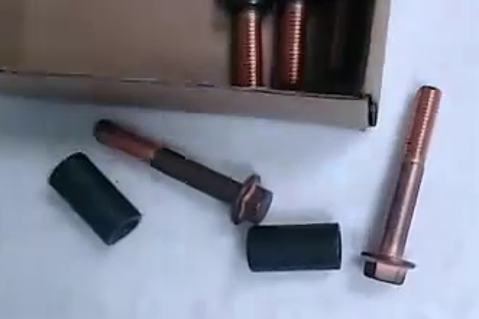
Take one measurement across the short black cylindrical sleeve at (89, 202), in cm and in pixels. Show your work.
True size ≈ 1.7 cm
Edges: (78, 214), (110, 182)
Apparent size = √((110 - 78)² + (214 - 182)²) = 45 px
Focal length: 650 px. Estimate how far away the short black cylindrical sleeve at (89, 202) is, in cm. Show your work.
Distance from the camera = focal length · true size / apparent size = 650 · 1.7 / 45 = 24.6 cm
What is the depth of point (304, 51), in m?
0.25
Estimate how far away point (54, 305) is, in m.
0.27
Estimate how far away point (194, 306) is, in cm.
26.1
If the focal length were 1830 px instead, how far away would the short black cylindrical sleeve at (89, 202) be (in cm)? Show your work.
Distance from the camera = focal length · true size / apparent size = 1830 · 1.7 / 45 = 69.1 cm
